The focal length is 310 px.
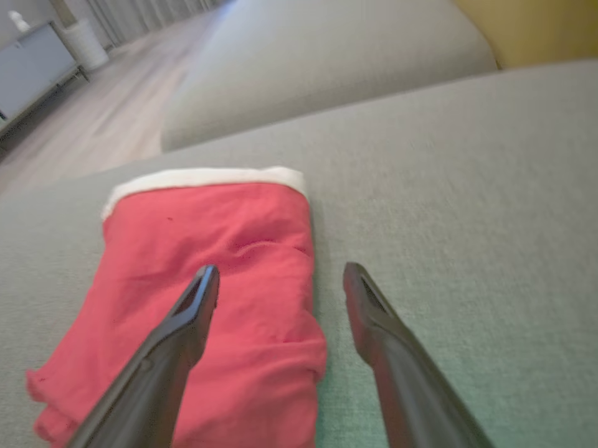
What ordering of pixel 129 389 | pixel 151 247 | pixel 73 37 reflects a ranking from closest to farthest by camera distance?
pixel 129 389 < pixel 151 247 < pixel 73 37

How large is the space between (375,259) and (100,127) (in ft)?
6.541

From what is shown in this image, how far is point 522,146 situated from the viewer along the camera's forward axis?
0.225 metres

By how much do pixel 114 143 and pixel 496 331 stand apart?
1.725 metres

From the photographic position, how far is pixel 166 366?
65mm

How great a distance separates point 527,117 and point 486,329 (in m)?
0.187

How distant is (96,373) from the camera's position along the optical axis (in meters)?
0.140

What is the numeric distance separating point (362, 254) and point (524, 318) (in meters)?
0.084

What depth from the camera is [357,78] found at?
0.459 metres

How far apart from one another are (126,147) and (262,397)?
156.3 centimetres

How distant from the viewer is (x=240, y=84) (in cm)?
51.8

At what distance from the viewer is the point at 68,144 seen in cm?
166.4

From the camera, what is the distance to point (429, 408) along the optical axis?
0.196ft

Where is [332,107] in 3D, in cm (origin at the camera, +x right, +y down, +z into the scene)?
(4.8, -17.1, 47.3)

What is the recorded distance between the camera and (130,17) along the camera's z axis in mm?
3169

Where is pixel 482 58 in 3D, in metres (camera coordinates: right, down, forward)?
(0.253, -0.229, 0.453)

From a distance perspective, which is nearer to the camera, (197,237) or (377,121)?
(197,237)

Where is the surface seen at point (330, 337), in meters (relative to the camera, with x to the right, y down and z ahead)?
(0.016, 0.059, 0.158)

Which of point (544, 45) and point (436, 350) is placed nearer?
point (436, 350)

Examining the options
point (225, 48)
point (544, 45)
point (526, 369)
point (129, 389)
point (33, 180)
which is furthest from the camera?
point (33, 180)

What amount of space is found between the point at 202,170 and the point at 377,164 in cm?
13.1

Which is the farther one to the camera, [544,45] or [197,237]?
[544,45]

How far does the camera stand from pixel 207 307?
0.088 metres
